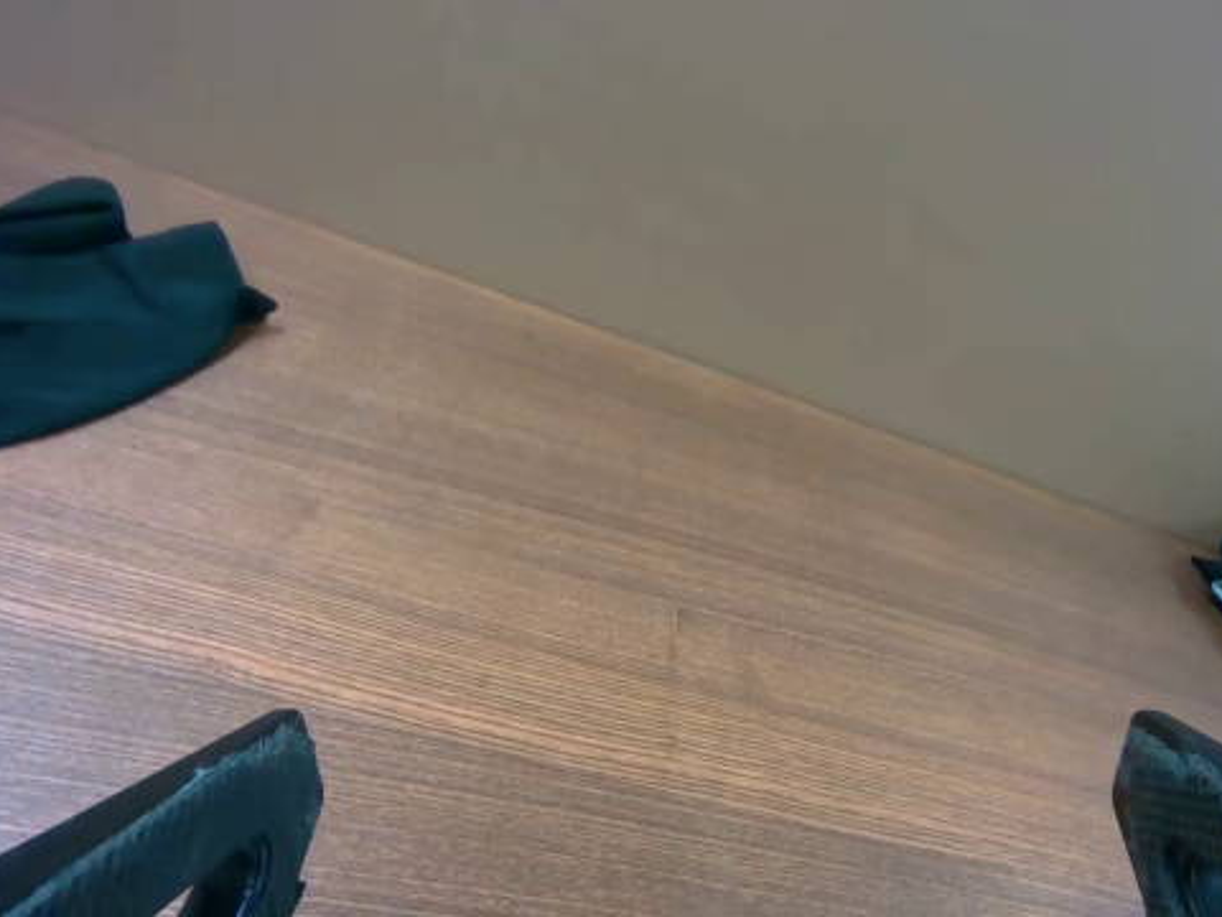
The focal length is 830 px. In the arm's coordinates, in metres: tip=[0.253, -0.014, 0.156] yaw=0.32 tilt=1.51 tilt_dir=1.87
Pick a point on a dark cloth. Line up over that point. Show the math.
Dark cloth: at (70, 314)
Where the gripper would land: below the picture
Error right in the picture ≈ -0.251 m
Error up in the picture ≈ 0.282 m
Picture right, in the arm's axes = (cos(yaw), sin(yaw)) = (cos(0.32), sin(0.32)) = (0.949, 0.315)
Picture up, in the arm's axes = (-sin(yaw), cos(yaw)) = (-0.315, 0.949)
Move = error right * picture right + error up * picture up = -0.251 * (0.949, 0.315) + 0.282 * (-0.315, 0.949) = (-0.327, 0.189) m
Target = tip + move = (0.253, -0.014) + (-0.327, 0.189) = (-0.074, 0.175) m
Length of the move = sqrt((-0.327)^2 + 0.189^2) = 0.378 m
Lined up before moving (within 0.02 m)? 0.378 >= 0.02, so no
